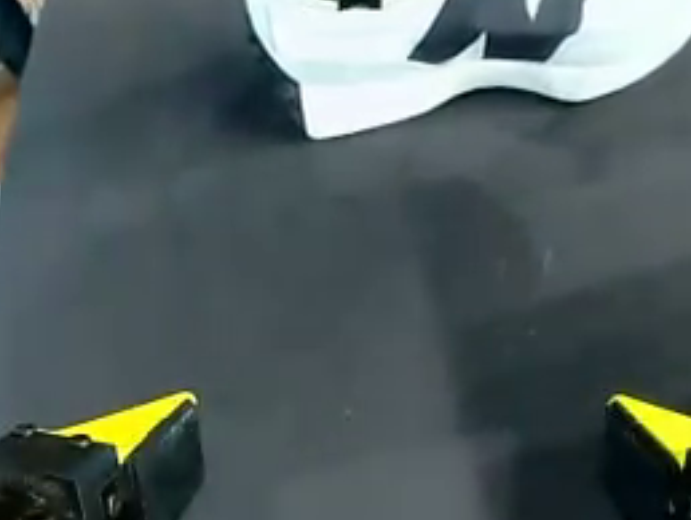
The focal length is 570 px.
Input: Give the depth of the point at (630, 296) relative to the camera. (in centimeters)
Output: It's roughly 26.2 centimeters from the lens.
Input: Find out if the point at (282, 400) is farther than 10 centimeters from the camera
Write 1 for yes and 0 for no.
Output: 1
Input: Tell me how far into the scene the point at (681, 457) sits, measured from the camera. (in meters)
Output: Somewhere near 0.077 meters.
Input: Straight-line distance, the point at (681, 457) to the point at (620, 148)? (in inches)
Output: About 10.1 inches.
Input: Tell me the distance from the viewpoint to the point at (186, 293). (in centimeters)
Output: 31.3 centimeters from the camera.
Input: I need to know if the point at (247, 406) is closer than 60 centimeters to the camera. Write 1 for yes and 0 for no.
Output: 1
